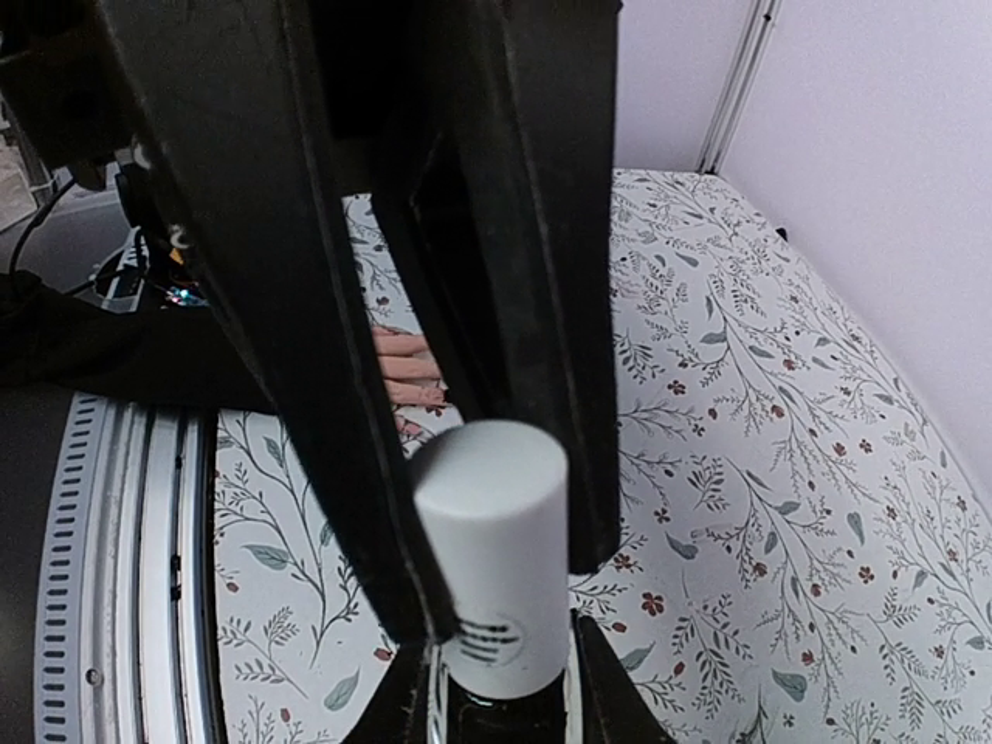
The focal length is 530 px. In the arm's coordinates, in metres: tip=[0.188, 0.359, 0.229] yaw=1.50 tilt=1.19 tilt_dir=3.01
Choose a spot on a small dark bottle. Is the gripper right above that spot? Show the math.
Small dark bottle: at (470, 718)
Spot straight below the gripper: (504, 638)
Offset right in the picture ≈ -0.010 m
Offset up in the picture ≈ -0.019 m
Picture right, in the arm's axes = (cos(yaw), sin(yaw)) = (cos(1.50), sin(1.50)) = (0.071, 0.997)
Picture up, in the arm's axes = (-sin(yaw), cos(yaw)) = (-0.997, 0.071)
Move = offset right * picture right + offset up * picture up = -0.010 * (0.071, 0.997) + (-0.019) * (-0.997, 0.071) = (0.018, -0.011) m
Target = tip + move = (0.188, 0.359) + (0.018, -0.011) = (0.206, 0.348) m
Length of the move = sqrt(0.018^2 + (-0.011)^2) = 0.021 m
Lined up (within 0.02 m)? 0.021 >= 0.02, so no
